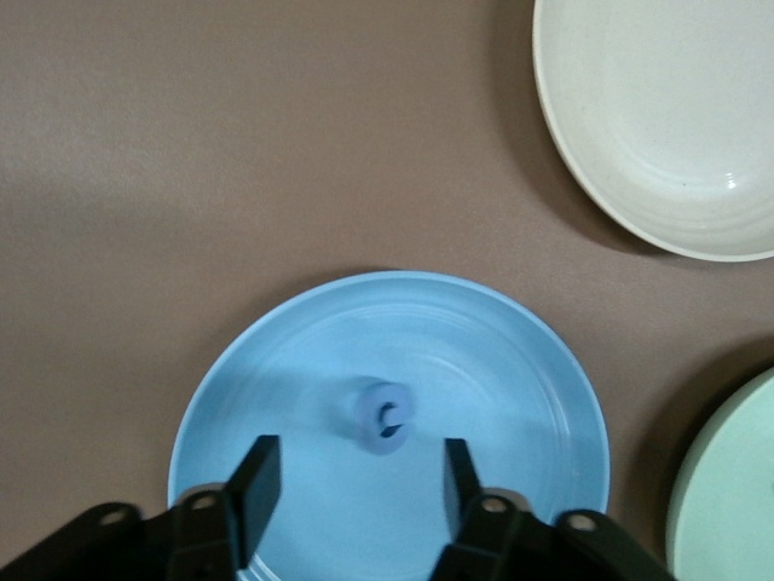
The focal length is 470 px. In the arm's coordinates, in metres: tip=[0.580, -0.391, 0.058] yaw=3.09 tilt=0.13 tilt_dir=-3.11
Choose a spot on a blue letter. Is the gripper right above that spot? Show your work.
Blue letter: at (381, 418)
Where the gripper would land: (352, 416)
Error right in the picture ≈ 0.013 m
Error up in the picture ≈ 0.000 m
Picture right, in the arm's axes = (cos(yaw), sin(yaw)) = (cos(3.09), sin(3.09)) = (-0.999, 0.052)
Picture up, in the arm's axes = (-sin(yaw), cos(yaw)) = (-0.052, -0.999)
Move = error right · picture right + error up · picture up = 0.013 · (-0.999, 0.052) + 0.000 · (-0.052, -0.999) = (-0.013, 0.001) m
New position = tip + move = (0.580, -0.391) + (-0.013, 0.001) = (0.567, -0.390) m
Length of the move = √((-0.013)² + 0.001²) = 0.013 m
Lined up (within 0.02 m)? 0.013 < 0.02, so yes
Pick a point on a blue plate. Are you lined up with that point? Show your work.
Blue plate: at (218, 400)
Where the gripper would land: (352, 416)
Error right in the picture ≈ -0.059 m
Error up in the picture ≈ 0.016 m
Picture right, in the arm's axes = (cos(yaw), sin(yaw)) = (cos(3.09), sin(3.09)) = (-0.999, 0.052)
Picture up, in the arm's axes = (-sin(yaw), cos(yaw)) = (-0.052, -0.999)
Move = error right · picture right + error up · picture up = -0.059 · (-0.999, 0.052) + 0.016 · (-0.052, -0.999) = (0.058, -0.019) m
New position = tip + move = (0.580, -0.391) + (0.058, -0.019) = (0.638, -0.410) m
Length of the move = √(0.058² + (-0.019)²) = 0.061 m
Lined up (within 0.02 m)? 0.061 ≥ 0.02, so no
